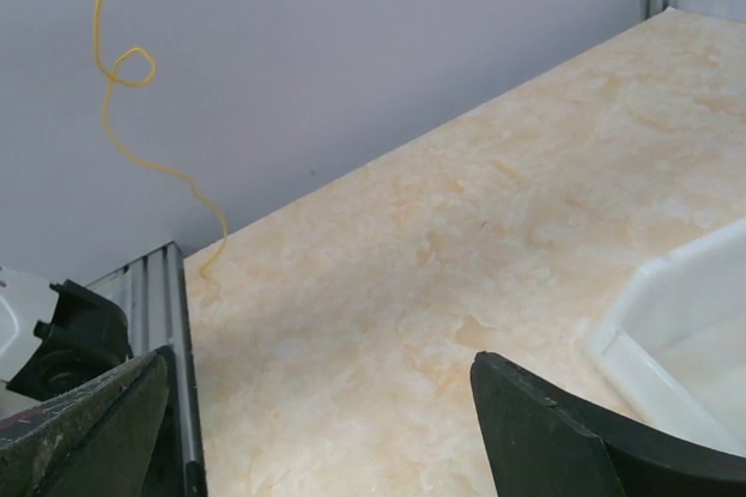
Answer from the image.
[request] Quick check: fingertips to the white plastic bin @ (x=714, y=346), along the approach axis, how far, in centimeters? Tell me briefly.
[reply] Something like 10.5 centimeters.
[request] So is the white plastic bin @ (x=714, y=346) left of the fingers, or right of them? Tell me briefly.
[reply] Should be right.
